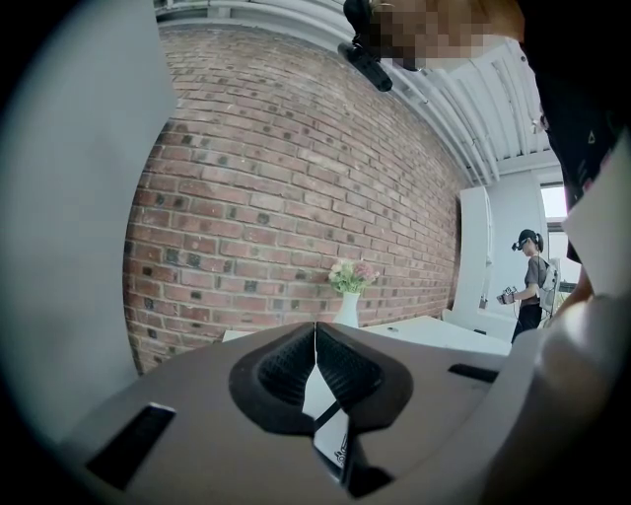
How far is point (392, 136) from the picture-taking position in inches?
31.70

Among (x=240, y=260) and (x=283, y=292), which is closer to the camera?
(x=240, y=260)

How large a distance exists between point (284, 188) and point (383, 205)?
0.523 meters

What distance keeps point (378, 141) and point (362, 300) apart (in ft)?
2.983

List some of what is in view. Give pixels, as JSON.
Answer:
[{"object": "person", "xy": [529, 281]}]

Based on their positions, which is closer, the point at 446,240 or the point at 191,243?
the point at 191,243

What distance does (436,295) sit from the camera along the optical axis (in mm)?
1061

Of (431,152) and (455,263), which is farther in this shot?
(455,263)

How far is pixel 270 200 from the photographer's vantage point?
1.684 ft

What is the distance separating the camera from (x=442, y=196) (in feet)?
3.588

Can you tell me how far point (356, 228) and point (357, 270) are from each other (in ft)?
0.809

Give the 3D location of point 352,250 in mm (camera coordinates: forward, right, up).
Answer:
(663, 165, -3)

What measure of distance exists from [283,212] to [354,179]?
0.387m

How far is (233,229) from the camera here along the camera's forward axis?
18.33 inches

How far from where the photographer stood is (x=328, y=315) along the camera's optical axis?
619 mm

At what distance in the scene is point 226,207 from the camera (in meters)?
0.455

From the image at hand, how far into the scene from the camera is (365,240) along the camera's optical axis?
694 mm

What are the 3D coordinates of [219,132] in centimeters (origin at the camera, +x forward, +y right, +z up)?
(42.6, -36.9, 44.7)
